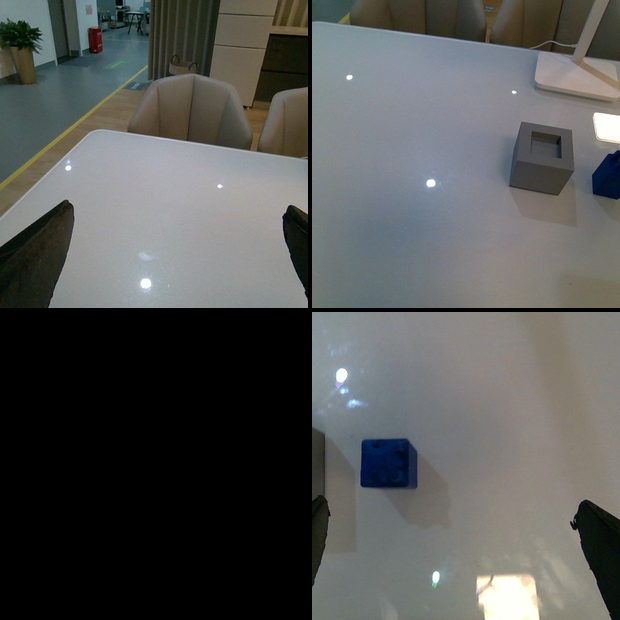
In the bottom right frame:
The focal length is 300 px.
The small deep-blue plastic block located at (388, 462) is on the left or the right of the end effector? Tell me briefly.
The answer is left.
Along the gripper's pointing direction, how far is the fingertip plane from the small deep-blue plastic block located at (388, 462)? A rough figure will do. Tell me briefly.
About 16 centimeters, forward only.
